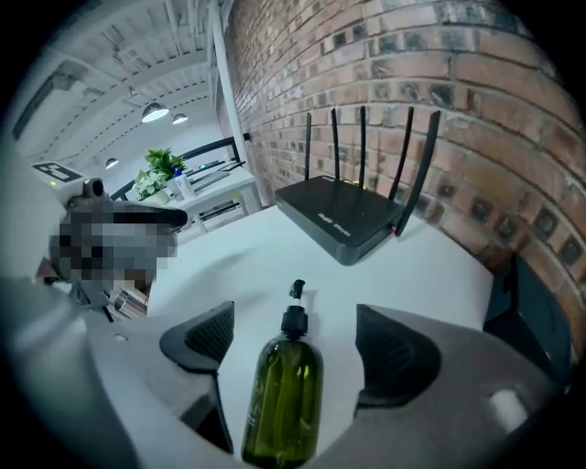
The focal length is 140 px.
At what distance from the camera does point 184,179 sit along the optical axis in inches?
18.38

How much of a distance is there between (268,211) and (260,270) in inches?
7.06

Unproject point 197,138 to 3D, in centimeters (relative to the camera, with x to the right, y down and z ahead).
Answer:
(-332.1, -334.5, 361.9)

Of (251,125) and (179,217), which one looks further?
(251,125)

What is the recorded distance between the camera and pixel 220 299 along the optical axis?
0.184m

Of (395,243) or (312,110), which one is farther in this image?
(312,110)

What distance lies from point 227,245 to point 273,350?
22.5 cm

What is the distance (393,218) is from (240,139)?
1395 mm

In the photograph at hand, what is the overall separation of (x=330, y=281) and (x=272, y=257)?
10.3 cm

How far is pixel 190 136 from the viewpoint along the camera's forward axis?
3.458 metres

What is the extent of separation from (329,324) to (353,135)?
17.81 inches

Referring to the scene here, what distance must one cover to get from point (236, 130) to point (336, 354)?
59.74 inches

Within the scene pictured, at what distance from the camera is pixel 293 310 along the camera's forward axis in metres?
0.131

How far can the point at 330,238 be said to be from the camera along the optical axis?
19.4cm

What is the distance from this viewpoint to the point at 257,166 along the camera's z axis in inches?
56.47

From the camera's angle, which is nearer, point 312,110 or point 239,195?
point 312,110

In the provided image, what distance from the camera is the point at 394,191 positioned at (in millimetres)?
241

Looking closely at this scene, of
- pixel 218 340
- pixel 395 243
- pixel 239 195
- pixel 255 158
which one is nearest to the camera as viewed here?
pixel 218 340

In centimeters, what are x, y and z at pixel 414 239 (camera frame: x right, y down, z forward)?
(23.4, 0.7, 21.9)

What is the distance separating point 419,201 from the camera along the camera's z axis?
0.248 m

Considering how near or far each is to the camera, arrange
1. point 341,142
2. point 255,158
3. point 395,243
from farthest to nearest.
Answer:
1. point 255,158
2. point 341,142
3. point 395,243

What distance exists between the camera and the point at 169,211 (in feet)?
0.488

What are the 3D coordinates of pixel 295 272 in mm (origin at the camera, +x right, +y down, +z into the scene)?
(2, 56, 206)
